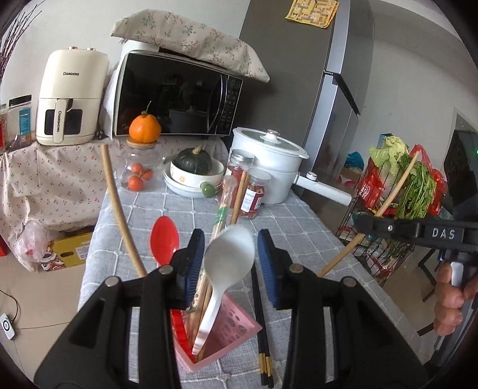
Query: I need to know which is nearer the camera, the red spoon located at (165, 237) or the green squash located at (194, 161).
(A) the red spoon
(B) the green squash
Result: A
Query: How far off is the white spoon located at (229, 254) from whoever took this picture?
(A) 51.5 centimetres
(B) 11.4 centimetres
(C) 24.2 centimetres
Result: B
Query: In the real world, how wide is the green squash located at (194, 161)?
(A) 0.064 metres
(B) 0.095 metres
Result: B
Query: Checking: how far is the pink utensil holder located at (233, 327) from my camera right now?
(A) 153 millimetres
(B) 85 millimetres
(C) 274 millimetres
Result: A
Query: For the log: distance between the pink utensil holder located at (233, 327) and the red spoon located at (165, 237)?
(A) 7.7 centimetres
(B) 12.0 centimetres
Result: B
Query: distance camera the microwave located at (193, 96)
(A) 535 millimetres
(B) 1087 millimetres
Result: A
